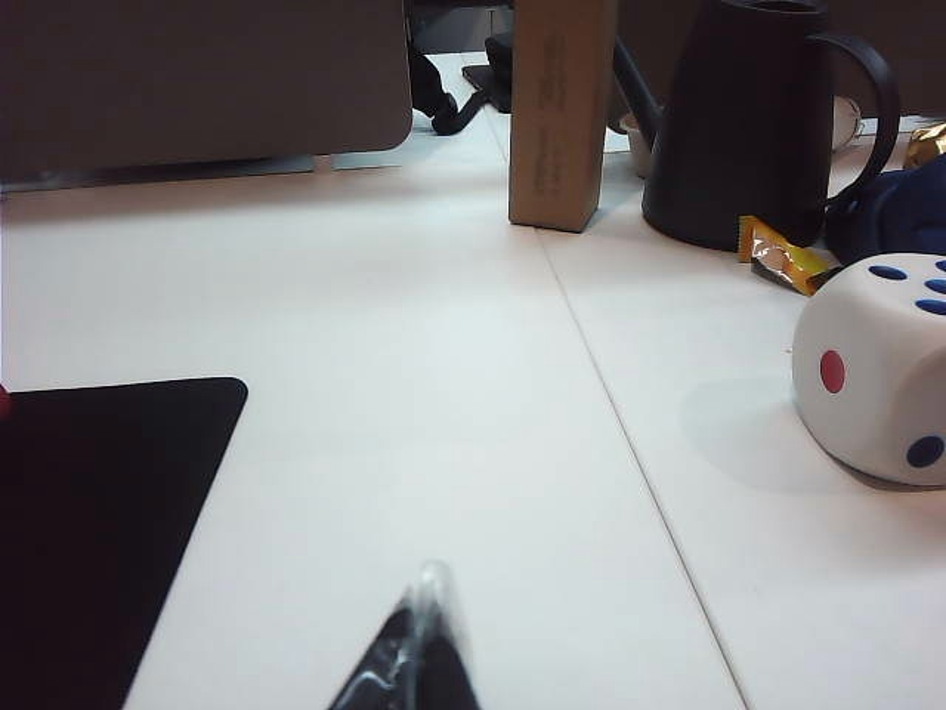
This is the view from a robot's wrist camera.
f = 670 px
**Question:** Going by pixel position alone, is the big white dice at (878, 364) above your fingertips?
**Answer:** Yes.

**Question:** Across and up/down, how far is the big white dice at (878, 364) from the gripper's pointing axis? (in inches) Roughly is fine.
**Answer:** 7 in to the right / 3 in down.

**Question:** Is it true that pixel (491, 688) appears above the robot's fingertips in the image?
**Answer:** No.

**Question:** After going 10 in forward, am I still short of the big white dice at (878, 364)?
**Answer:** No.

